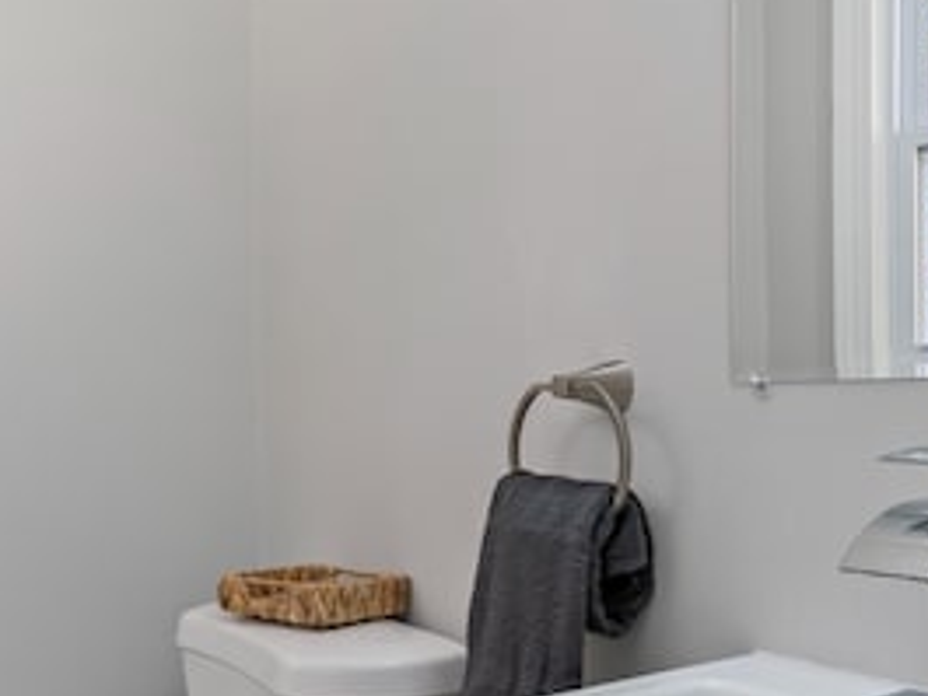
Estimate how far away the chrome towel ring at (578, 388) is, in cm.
108.3
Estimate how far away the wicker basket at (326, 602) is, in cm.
134.5
